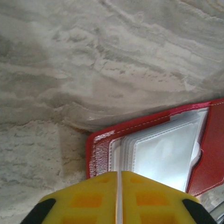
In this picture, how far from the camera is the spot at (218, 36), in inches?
4.7 inches
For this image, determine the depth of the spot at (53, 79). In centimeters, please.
7.4 centimeters
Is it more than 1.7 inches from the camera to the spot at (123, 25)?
yes
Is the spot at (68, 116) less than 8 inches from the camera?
yes
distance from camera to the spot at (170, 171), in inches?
4.9 inches
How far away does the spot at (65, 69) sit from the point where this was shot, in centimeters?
7.5 centimeters
